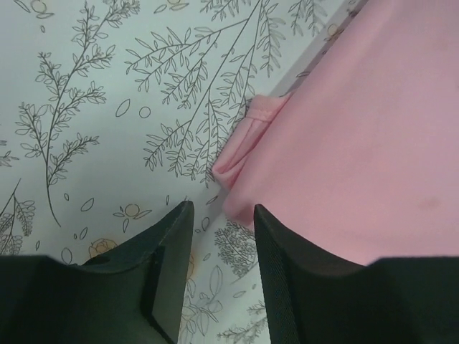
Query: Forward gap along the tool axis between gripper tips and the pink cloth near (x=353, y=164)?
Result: 3.6 cm
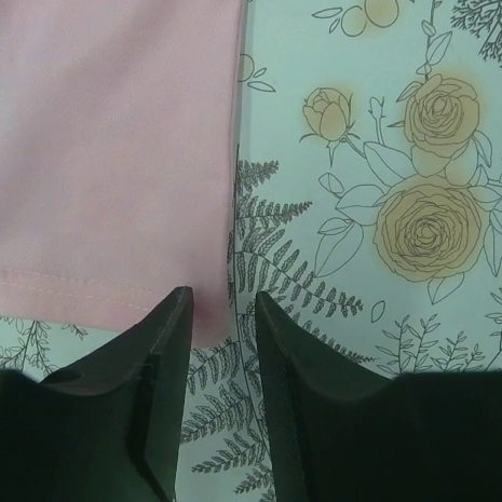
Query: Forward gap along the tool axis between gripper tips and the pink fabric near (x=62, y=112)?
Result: 5.9 cm
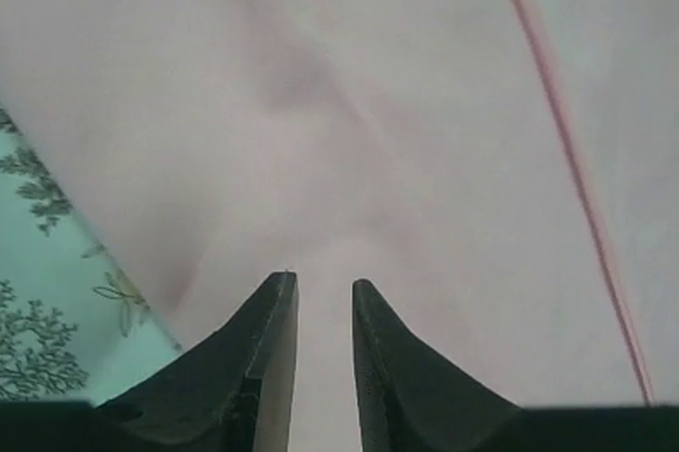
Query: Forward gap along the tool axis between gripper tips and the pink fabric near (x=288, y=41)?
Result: 8.2 cm
